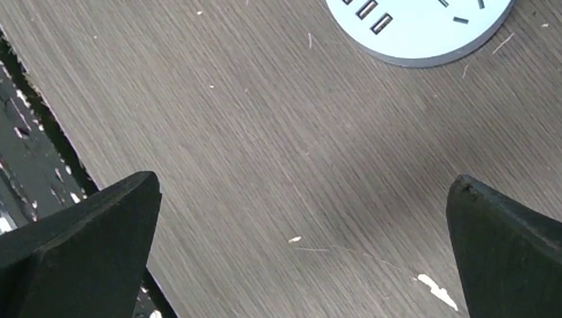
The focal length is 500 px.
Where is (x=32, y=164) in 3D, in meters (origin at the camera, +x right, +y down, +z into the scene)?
(-0.174, 0.003, 0.360)

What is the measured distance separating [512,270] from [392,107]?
0.20 metres

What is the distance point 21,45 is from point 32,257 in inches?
12.67

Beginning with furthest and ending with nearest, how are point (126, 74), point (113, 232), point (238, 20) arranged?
point (126, 74), point (238, 20), point (113, 232)

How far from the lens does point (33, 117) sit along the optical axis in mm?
357

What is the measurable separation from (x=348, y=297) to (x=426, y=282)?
4.8 centimetres

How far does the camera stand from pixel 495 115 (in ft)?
0.91

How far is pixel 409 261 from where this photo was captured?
0.970 feet

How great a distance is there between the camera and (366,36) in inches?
10.48

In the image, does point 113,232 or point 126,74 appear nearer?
point 113,232

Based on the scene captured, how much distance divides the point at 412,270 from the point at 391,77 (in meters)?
0.12

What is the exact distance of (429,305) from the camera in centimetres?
29.4

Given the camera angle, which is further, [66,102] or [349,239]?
[66,102]

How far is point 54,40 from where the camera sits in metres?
0.35

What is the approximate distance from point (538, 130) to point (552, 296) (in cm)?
21.6

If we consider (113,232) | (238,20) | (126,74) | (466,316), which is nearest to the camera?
(113,232)

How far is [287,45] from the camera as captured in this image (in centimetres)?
30.8

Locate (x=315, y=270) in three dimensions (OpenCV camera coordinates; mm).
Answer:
(22, 68, 311)

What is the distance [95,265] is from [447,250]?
8.96 inches

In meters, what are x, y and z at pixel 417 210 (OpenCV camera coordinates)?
(0.081, 0.030, 0.293)

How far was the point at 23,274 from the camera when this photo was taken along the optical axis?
84 millimetres

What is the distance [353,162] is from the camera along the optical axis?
301mm
